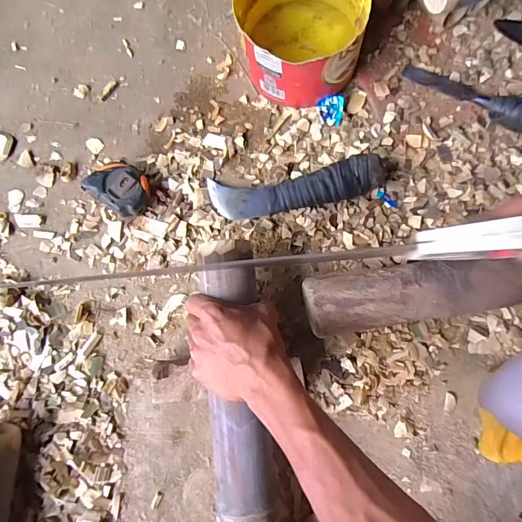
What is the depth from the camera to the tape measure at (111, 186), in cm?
48.8
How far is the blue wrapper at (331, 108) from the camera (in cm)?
50.3
